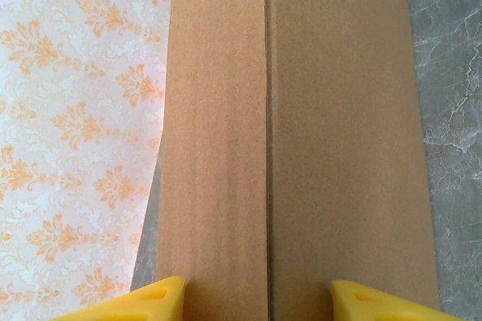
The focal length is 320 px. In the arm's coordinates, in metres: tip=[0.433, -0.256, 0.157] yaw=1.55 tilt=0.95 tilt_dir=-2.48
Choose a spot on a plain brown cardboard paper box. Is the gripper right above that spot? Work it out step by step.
Plain brown cardboard paper box: at (295, 184)
Going straight down, the gripper lands at: (260, 295)
Offset right in the picture ≈ 0.018 m
Offset up in the picture ≈ 0.029 m
Picture right, in the arm's axes = (cos(yaw), sin(yaw)) = (cos(1.55), sin(1.55)) = (0.021, 1.000)
Picture up, in the arm's axes = (-sin(yaw), cos(yaw)) = (-1.000, 0.021)
Move = offset right × picture right + offset up × picture up = 0.018 × (0.021, 1.000) + 0.029 × (-1.000, 0.021) = (-0.029, 0.019) m
New position = tip + move = (0.433, -0.256) + (-0.029, 0.019) = (0.404, -0.237) m
Length of the move = √((-0.029)² + 0.019²) = 0.035 m
Lined up (within 0.02 m)? 0.035 ≥ 0.02, so no
